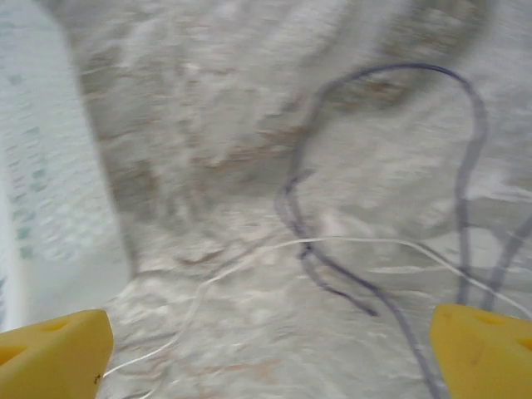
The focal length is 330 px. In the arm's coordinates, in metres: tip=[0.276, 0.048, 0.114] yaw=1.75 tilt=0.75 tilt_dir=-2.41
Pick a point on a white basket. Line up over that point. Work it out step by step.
White basket: pixel (65, 263)
Going straight down, the gripper lands at: (350, 289)
Gap right in the image ≈ -0.137 m
Gap up in the image ≈ 0.018 m
Image right, in the arm's axes = (cos(yaw), sin(yaw)) = (cos(1.75), sin(1.75)) = (-0.178, 0.984)
Image up, in the arm's axes = (-sin(yaw), cos(yaw)) = (-0.984, -0.178)
Move = gap right * image right + gap up * image up = -0.137 * (-0.178, 0.984) + 0.018 * (-0.984, -0.178) = (0.007, -0.138) m
New position = tip + move = (0.276, 0.048) + (0.007, -0.138) = (0.283, -0.090) m
Distance to move = sqrt(0.007^2 + (-0.138)^2) = 0.138 m
Lined up before the move (within 0.02 m)? 0.138 >= 0.02, so no
